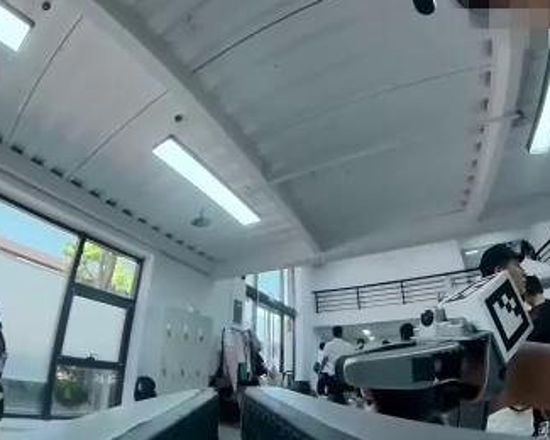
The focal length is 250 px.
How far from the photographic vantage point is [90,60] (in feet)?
4.182

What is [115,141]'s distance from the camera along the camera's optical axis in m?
1.883

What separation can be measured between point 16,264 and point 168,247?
6.335ft

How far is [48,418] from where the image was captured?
145.0 cm

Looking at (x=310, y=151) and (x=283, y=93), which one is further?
(x=310, y=151)

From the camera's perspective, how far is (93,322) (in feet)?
7.668

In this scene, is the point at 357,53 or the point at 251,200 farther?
the point at 251,200

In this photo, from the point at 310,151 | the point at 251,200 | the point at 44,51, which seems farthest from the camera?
the point at 251,200

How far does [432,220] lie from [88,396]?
15.028ft

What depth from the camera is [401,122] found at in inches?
73.62

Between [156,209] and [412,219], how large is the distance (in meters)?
3.010

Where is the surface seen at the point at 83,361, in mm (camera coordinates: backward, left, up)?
(-2050, 2101, -1541)

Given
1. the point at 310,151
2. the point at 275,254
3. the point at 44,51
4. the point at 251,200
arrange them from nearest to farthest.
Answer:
the point at 44,51 → the point at 310,151 → the point at 251,200 → the point at 275,254

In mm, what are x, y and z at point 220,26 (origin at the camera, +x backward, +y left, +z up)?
(-1280, 254, 1101)

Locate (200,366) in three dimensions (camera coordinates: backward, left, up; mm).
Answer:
(-2813, 909, -1869)

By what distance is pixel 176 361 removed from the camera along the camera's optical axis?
2506 millimetres

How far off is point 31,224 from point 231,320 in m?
3.440

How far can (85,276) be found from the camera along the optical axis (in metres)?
2.435

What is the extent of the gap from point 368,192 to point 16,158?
3.487 metres

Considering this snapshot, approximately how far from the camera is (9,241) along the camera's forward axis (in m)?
1.766

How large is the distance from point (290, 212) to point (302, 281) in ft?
10.956

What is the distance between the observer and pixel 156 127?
6.003ft

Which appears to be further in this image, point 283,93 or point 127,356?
point 127,356
